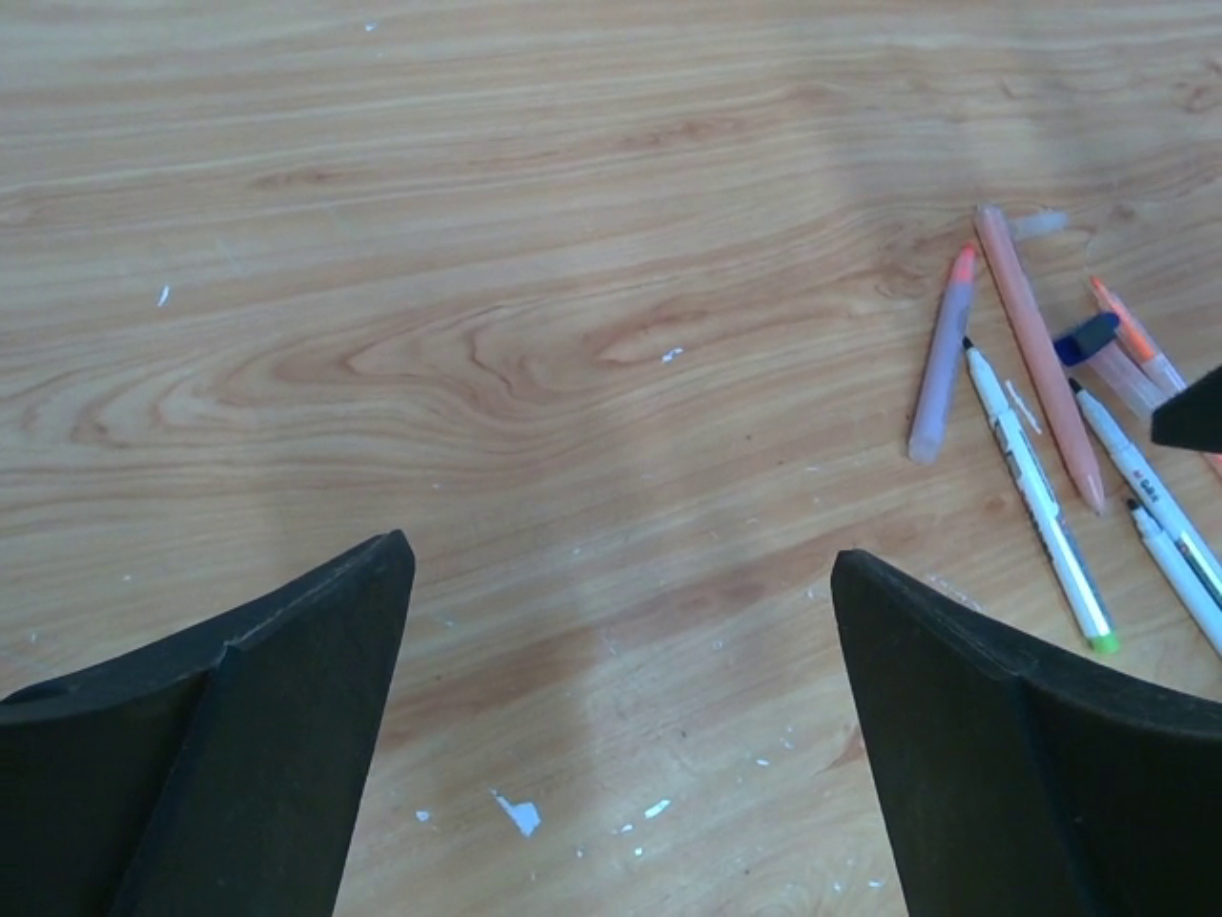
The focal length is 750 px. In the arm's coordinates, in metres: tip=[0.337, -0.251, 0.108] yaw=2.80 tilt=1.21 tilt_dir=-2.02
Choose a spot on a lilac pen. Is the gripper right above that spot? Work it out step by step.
Lilac pen: pixel (927, 438)
Spot straight below the gripper: (541, 614)
Error right in the picture ~ 0.144 m
Error up in the picture ~ 0.073 m
Picture right, in the arm's axes = (cos(yaw), sin(yaw)) = (cos(2.80), sin(2.80)) = (-0.942, 0.335)
Picture up, in the arm's axes = (-sin(yaw), cos(yaw)) = (-0.335, -0.942)
Move = error right * picture right + error up * picture up = 0.144 * (-0.942, 0.335) + 0.073 * (-0.335, -0.942) = (-0.160, -0.021) m
Target = tip + move = (0.337, -0.251) + (-0.160, -0.021) = (0.177, -0.272) m
Distance to move = sqrt((-0.160)**2 + (-0.021)**2) = 0.161 m
Lined up (within 0.02 m)? 0.161 >= 0.02, so no
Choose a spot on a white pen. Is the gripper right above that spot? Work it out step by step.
White pen: pixel (1075, 581)
Spot straight below the gripper: (541, 614)
Error right in the picture ~ 0.207 m
Error up in the picture ~ 0.023 m
Picture right, in the arm's axes = (cos(yaw), sin(yaw)) = (cos(2.80), sin(2.80)) = (-0.942, 0.335)
Picture up, in the arm's axes = (-sin(yaw), cos(yaw)) = (-0.335, -0.942)
Move = error right * picture right + error up * picture up = 0.207 * (-0.942, 0.335) + 0.023 * (-0.335, -0.942) = (-0.203, 0.048) m
Target = tip + move = (0.337, -0.251) + (-0.203, 0.048) = (0.134, -0.203) m
Distance to move = sqrt((-0.203)**2 + 0.048**2) = 0.209 m
Lined up (within 0.02 m)? 0.209 >= 0.02, so no
